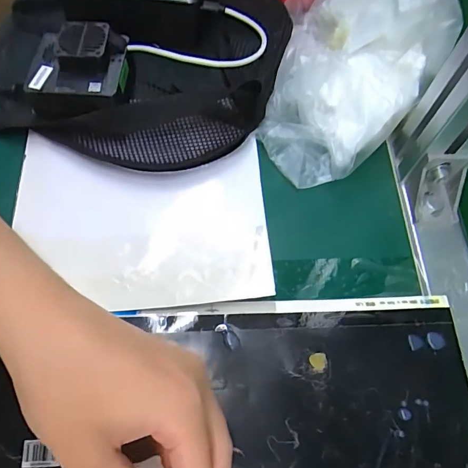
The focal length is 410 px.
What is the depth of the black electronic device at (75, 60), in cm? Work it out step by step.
Edge pixels: (28, 70), (128, 70)
True size ≈ 8.2 cm
Apparent size = 128 - 28 = 100 px
Depth = focal length * true size / apparent size = 410 * 8.2 / 100 = 33.6 cm
